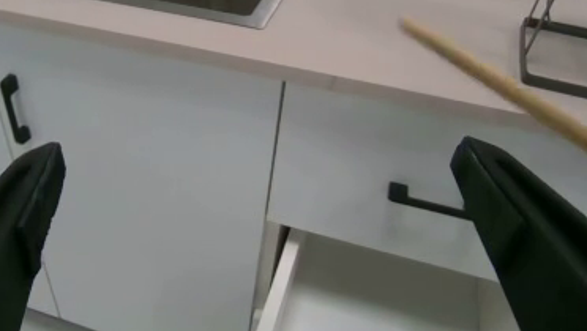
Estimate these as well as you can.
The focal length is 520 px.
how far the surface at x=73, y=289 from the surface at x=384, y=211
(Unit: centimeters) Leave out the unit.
57.3

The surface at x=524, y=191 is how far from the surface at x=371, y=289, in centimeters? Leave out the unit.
74.7

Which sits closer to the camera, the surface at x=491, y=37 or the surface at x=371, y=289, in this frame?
surface at x=491, y=37

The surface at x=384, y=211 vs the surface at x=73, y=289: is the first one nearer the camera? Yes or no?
Yes.

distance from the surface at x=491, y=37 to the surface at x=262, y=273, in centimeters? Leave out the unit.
42.2

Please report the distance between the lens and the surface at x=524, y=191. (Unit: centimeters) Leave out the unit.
11.8

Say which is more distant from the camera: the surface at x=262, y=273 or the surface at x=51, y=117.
surface at x=262, y=273

